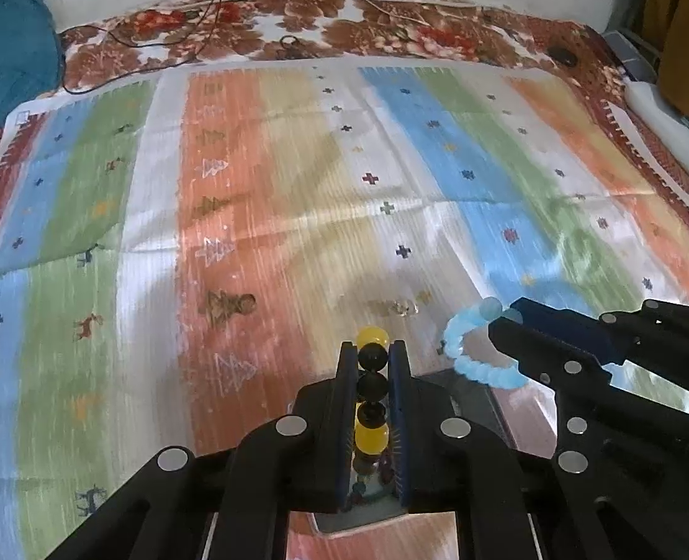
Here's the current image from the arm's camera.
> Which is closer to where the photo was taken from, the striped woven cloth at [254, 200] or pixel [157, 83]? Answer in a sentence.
Pretty sure it's the striped woven cloth at [254, 200].
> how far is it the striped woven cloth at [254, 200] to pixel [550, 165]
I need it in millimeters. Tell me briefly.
~460 millimetres
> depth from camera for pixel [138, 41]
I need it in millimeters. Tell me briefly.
Maybe 630 millimetres.
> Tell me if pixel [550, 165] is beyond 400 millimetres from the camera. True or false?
True.
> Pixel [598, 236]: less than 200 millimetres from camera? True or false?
False.
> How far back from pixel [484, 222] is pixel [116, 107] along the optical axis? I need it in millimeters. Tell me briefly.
Around 79 millimetres deeper.
